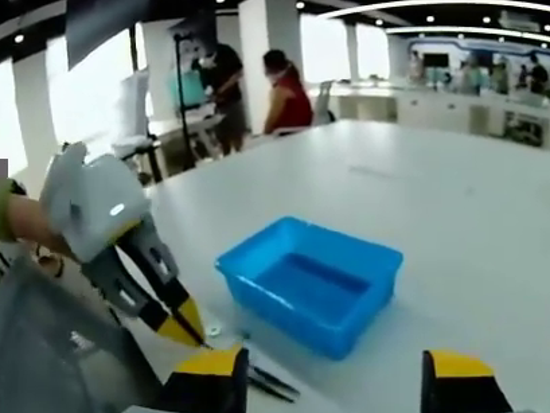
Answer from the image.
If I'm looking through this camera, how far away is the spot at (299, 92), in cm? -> about 181.1cm
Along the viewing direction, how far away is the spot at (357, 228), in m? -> about 0.421m
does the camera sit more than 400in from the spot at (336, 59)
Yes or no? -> no
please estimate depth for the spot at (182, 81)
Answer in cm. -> about 184.2cm
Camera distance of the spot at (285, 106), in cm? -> about 180.2cm
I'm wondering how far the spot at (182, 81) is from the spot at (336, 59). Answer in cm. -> about 415.8cm
